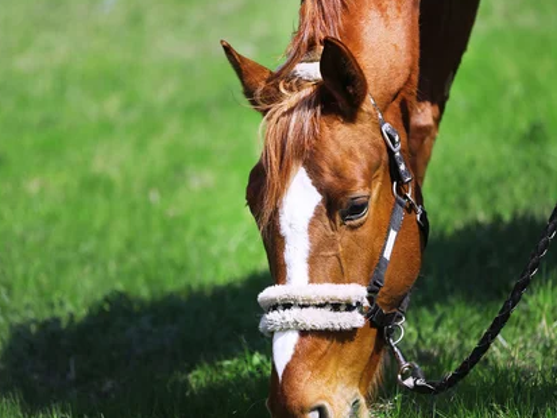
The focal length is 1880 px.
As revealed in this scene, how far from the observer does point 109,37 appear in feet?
80.4

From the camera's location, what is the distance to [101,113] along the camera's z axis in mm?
19459

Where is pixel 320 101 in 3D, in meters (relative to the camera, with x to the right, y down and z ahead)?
(0.14, -0.36, 6.40)

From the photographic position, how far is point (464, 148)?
50.4ft

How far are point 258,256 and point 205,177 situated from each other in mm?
3362

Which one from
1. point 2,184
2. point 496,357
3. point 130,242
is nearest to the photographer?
point 496,357

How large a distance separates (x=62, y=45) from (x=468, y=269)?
14.3 m

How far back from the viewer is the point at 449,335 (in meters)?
9.05

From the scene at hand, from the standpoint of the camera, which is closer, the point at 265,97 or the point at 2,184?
the point at 265,97

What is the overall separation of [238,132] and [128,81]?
3741 mm

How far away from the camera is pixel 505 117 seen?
1642cm

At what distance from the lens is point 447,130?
645 inches

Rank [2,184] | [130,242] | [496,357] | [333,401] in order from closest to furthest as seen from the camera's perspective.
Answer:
1. [333,401]
2. [496,357]
3. [130,242]
4. [2,184]

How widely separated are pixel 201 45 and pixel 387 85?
16.4m

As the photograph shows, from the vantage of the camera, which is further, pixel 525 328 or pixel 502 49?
pixel 502 49

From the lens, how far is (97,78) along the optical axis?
2151 cm

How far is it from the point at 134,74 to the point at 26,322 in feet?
35.5

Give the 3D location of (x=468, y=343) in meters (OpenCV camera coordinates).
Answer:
(0.89, 0.62, 8.75)

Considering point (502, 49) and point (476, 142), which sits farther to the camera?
point (502, 49)

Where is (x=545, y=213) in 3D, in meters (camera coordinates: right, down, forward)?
(1.70, 0.03, 11.97)

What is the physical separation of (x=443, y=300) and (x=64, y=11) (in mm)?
17564

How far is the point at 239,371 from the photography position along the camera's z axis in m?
8.73

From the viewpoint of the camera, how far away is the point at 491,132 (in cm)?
1600
